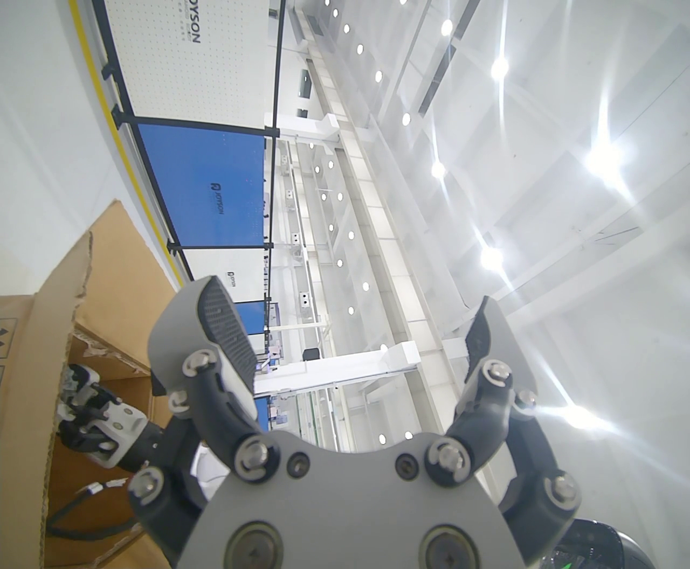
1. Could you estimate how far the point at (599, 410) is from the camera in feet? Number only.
9.9
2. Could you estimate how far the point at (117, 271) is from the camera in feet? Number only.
0.9
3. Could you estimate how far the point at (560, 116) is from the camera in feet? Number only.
10.4
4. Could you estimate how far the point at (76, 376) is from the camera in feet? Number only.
0.9
